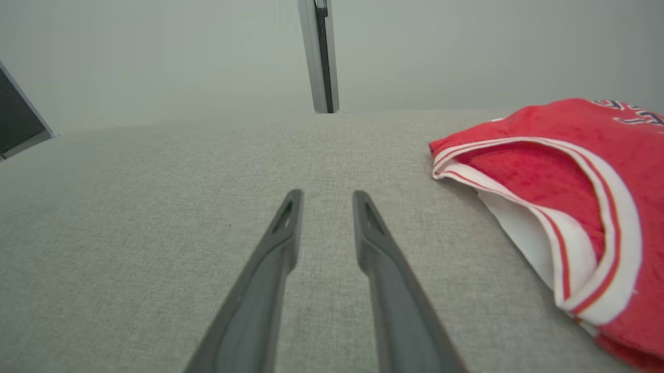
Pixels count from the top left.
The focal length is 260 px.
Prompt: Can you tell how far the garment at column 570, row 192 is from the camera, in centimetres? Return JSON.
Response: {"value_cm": 15.6}

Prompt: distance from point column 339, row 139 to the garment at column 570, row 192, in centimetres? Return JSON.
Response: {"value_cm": 22.2}

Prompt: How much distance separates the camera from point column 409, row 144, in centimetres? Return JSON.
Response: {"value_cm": 29.0}

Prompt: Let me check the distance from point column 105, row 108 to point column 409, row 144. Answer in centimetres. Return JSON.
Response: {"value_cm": 99.2}

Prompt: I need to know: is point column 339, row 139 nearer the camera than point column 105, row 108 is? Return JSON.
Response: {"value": true}

